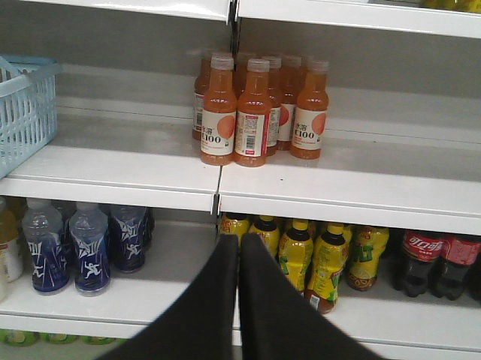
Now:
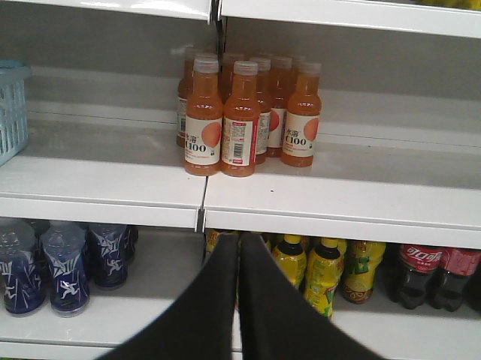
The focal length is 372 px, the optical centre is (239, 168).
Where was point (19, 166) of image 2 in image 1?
[50, 154]
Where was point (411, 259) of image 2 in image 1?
[413, 248]
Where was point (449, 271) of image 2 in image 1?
[449, 261]
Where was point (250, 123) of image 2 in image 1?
[262, 116]
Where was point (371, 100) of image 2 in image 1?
[377, 97]
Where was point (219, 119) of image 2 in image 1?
[233, 113]
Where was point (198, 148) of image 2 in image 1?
[214, 140]
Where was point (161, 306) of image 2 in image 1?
[174, 289]
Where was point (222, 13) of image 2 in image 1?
[238, 14]
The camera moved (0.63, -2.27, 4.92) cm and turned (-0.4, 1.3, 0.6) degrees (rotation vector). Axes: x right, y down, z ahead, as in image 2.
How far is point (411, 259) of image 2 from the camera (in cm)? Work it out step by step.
Match in image 1: (413, 248)
Lens distortion: small
Corrected for the turn = (413, 248) rotated by (0.4, -1.3, -0.6) degrees = (403, 243)
Disparity in y = 243 - 259 = -16 px
Pixels from centre = 243 - 168 = 75 px
Depth = (focal length × move down - pixels from centre × move ahead) / disparity = (372 × (-2.27) - 75 × 4.92) / (-16) = (-844.44 - 369) / (-16) = -1213.44 / (-16) = 75.8 cm
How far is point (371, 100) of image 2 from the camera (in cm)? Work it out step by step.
Match in image 1: (377, 97)
Lens distortion: small
Corrected for the turn = (377, 97) rotated by (0.4, -1.3, -0.6) degrees = (367, 94)
Disparity in y = 94 - 100 = -6 px, too small to triangulate
Depth ≈ 84.0 cm
